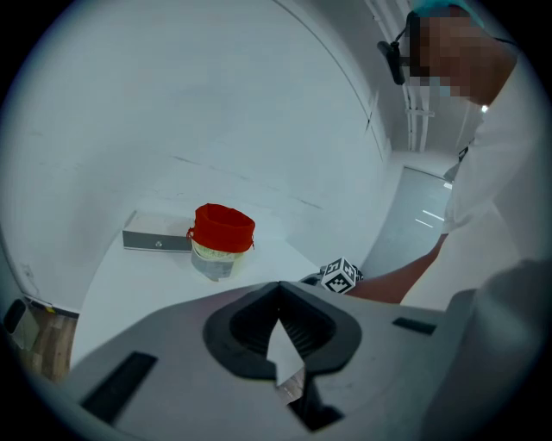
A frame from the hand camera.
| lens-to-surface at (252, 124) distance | 49 cm. |
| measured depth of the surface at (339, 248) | 161 cm. |
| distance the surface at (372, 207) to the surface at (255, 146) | 216 cm. |
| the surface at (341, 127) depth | 81 cm. |
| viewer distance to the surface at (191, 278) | 32 cm. |
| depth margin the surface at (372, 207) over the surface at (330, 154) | 105 cm. |
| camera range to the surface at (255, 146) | 54 cm. |
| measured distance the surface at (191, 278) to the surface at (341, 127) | 124 cm. |
